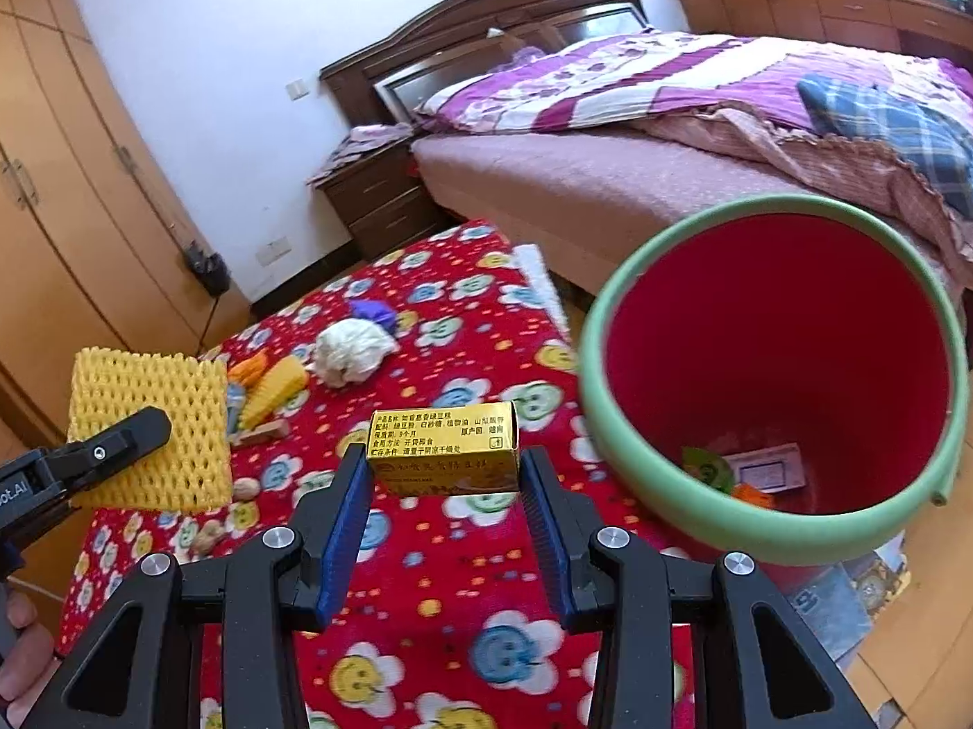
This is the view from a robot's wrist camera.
What's the as-the-crow-flies distance from the gold box located at (443, 450) to the table located at (433, 578), in centimeters? No need to be exact.
11 centimetres
Depth to the gold box located at (443, 450), please. Give it in centimeters. No need to be exact.
11 centimetres
Sanity check: how long is the gold box located at (443, 450) really, in centimeters? No need to be exact.
4 centimetres
Can you tell how far the table located at (433, 578) is from the camera, in centimeters? No need to be exact.
18 centimetres
